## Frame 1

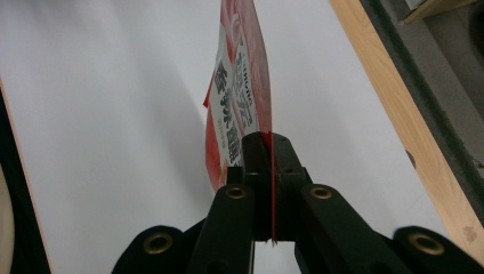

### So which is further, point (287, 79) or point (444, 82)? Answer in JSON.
{"value": "point (444, 82)"}

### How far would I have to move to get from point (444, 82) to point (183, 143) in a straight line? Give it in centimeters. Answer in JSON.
{"value_cm": 150.3}

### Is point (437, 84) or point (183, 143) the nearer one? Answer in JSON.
{"value": "point (183, 143)"}

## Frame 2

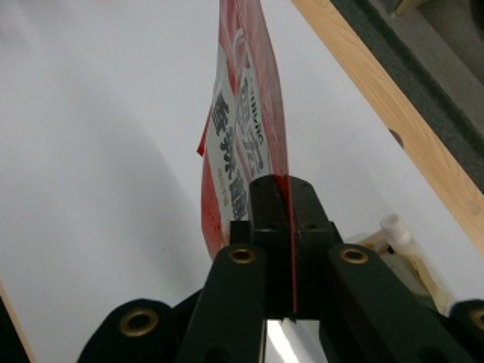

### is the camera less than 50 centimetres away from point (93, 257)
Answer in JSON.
{"value": true}

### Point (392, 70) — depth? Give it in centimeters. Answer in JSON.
{"value_cm": 133.8}

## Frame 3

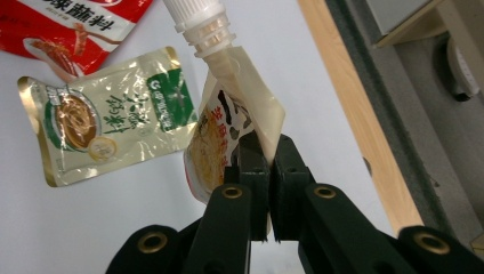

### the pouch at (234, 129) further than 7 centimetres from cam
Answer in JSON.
{"value": true}

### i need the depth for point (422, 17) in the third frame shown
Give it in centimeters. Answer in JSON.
{"value_cm": 120.0}

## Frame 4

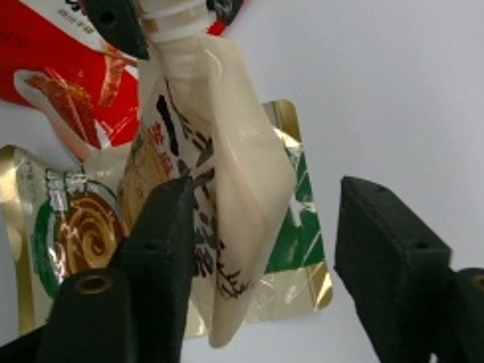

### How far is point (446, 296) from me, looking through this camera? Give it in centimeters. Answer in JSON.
{"value_cm": 7.0}

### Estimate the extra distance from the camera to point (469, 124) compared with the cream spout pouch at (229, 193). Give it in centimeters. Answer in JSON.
{"value_cm": 26.7}

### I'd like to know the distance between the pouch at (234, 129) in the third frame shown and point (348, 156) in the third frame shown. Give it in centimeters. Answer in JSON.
{"value_cm": 34.0}

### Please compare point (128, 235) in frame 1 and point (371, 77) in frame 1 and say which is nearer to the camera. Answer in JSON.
{"value": "point (128, 235) in frame 1"}

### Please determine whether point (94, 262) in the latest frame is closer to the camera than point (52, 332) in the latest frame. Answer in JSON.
{"value": false}

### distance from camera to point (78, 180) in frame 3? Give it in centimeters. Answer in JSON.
{"value_cm": 27.5}

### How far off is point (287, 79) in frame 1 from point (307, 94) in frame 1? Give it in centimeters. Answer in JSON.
{"value_cm": 3.8}

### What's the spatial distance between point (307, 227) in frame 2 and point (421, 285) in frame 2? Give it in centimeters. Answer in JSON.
{"value_cm": 18.6}

